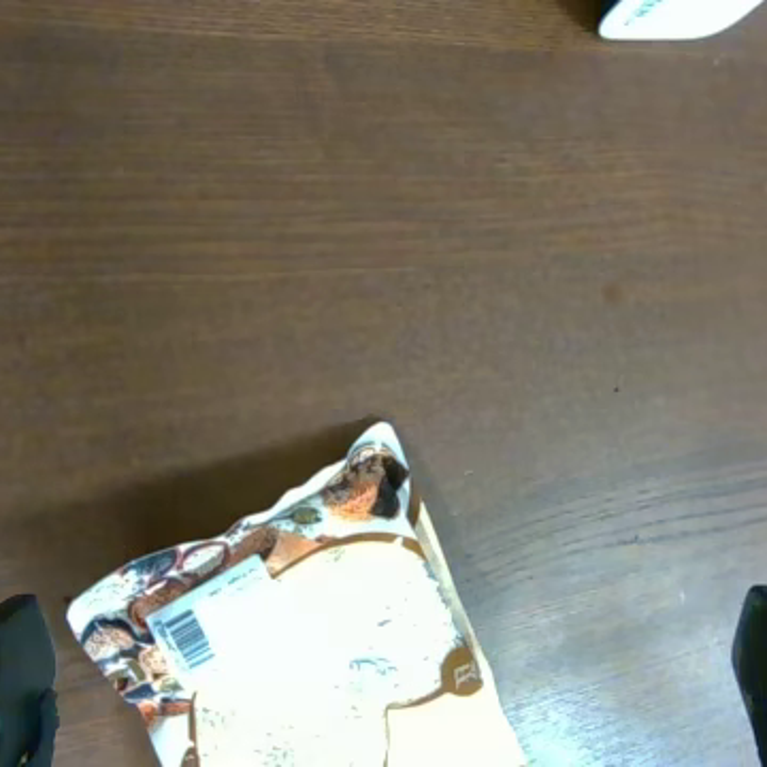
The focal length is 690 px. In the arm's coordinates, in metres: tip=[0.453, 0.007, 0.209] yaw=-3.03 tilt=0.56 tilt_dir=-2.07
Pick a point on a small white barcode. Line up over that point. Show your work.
Small white barcode: at (186, 629)
Spot straight below the gripper: (224, 455)
Error right in the picture: about -0.016 m
Error up in the picture: about -0.065 m
Picture right, in the arm's axes = (cos(yaw), sin(yaw)) = (cos(-3.03), sin(-3.03)) = (-0.994, -0.111)
Picture up, in the arm's axes = (-sin(yaw), cos(yaw)) = (0.111, -0.994)
Move = error right * picture right + error up * picture up = -0.016 * (-0.994, -0.111) + (-0.065) * (0.111, -0.994) = (0.009, 0.066) m
Target = tip + move = (0.453, 0.007) + (0.009, 0.066) = (0.462, 0.073) m
Length of the move = sqrt(0.009^2 + 0.066^2) = 0.067 m
Lined up already (within 0.02 m)? 0.067 >= 0.02, so no
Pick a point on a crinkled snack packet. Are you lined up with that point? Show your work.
Crinkled snack packet: at (280, 638)
Spot straight below the gripper: (224, 455)
Error right in the picture: about 0.021 m
Error up in the picture: about -0.074 m
Picture right, in the arm's axes = (cos(yaw), sin(yaw)) = (cos(-3.03), sin(-3.03)) = (-0.994, -0.111)
Picture up, in the arm's axes = (-sin(yaw), cos(yaw)) = (0.111, -0.994)
Move = error right * picture right + error up * picture up = 0.021 * (-0.994, -0.111) + (-0.074) * (0.111, -0.994) = (-0.029, 0.071) m
Target = tip + move = (0.453, 0.007) + (-0.029, 0.071) = (0.424, 0.078) m
Length of the move = sqrt((-0.029)^2 + 0.071^2) = 0.077 m
Lined up (within 0.02 m)? 0.077 >= 0.02, so no
